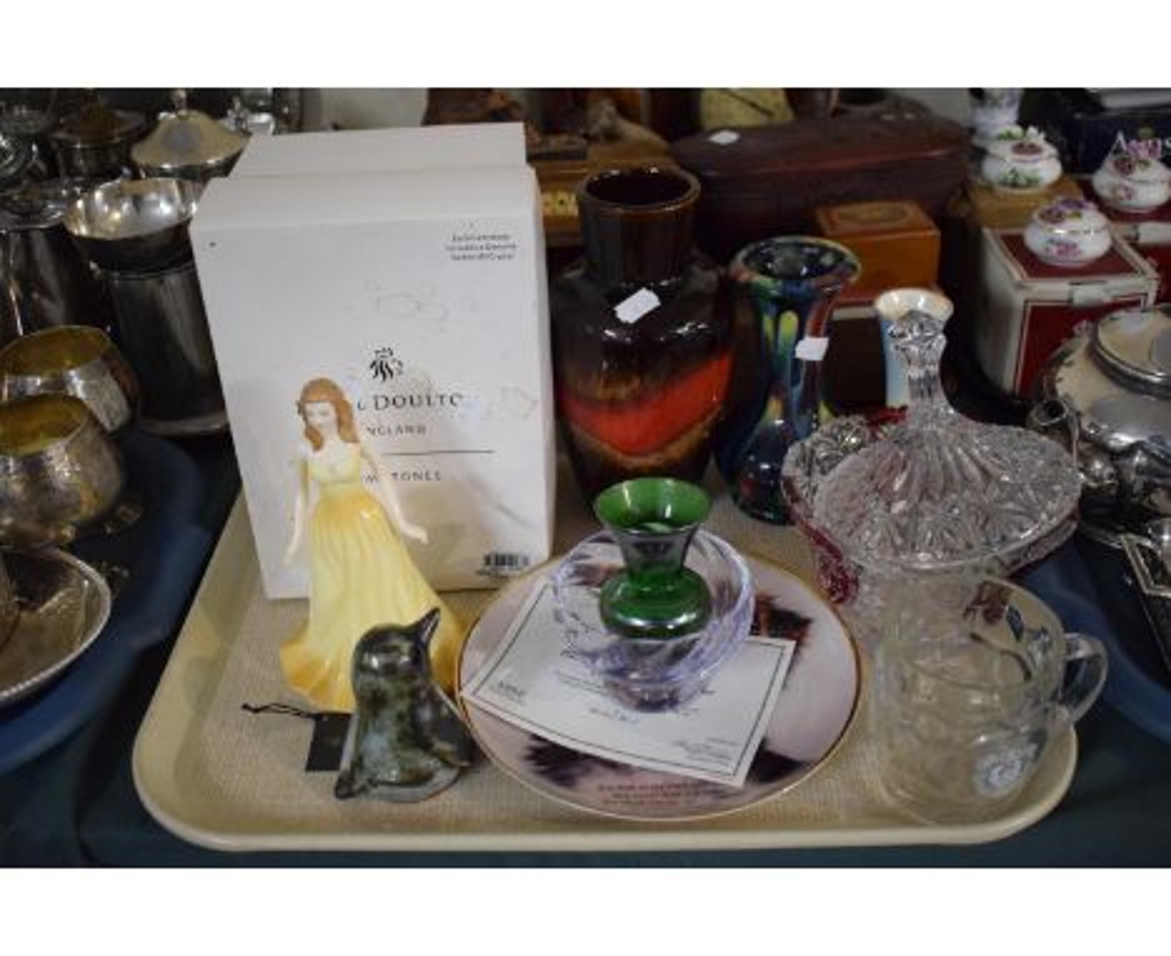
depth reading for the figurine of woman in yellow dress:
102.2 cm
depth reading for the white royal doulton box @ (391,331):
102.7 cm
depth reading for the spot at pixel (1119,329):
111.8 cm
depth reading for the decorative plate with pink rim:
96.2 cm
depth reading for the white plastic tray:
98.3 cm
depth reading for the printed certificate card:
99.7 cm
